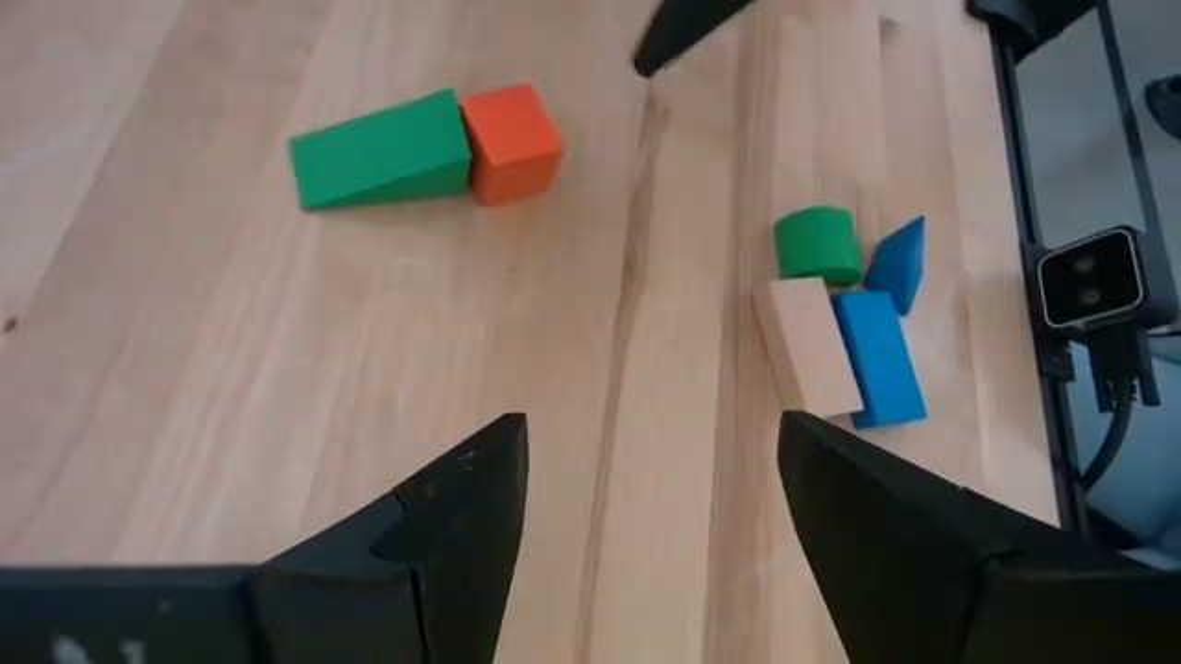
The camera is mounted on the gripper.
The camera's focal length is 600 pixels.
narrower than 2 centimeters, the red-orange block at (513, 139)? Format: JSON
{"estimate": false}
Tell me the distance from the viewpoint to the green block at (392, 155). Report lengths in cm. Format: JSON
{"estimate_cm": 21.5}
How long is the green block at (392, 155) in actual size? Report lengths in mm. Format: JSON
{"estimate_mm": 63}
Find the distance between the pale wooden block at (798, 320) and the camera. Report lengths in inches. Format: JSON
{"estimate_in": 9.9}
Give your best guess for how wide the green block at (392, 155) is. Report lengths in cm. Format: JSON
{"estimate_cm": 3.2}
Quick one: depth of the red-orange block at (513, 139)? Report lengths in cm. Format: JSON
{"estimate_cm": 21.8}
